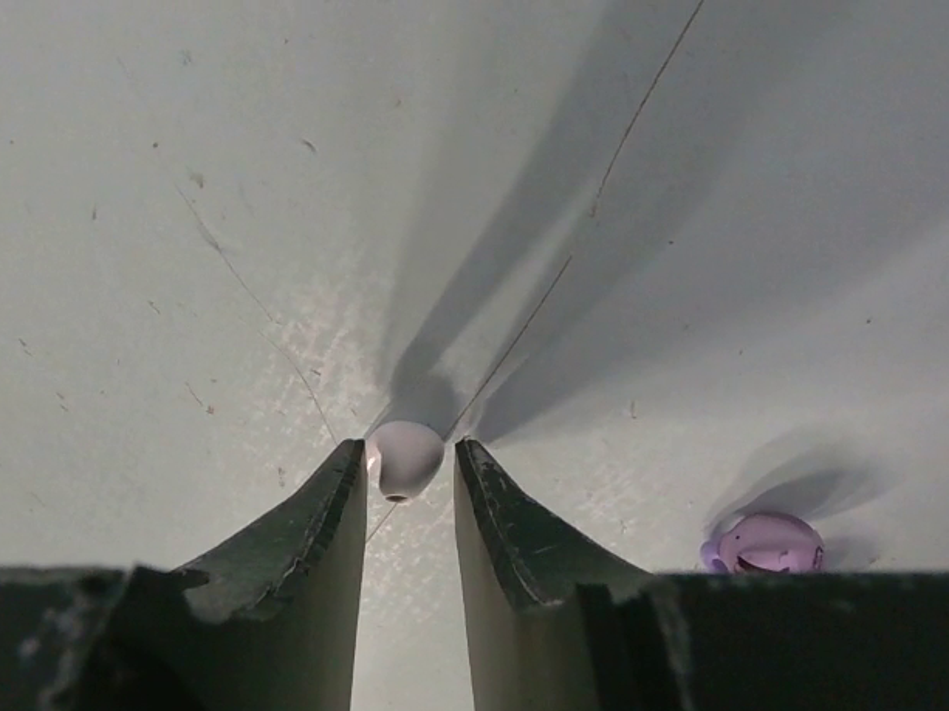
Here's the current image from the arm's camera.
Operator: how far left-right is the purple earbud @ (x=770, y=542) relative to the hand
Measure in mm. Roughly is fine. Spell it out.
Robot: right seventy-four millimetres
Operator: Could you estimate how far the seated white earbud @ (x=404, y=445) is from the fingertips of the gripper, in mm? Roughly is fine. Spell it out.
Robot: three millimetres
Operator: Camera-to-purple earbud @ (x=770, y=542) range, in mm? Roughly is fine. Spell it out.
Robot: one hundred thirty-six millimetres
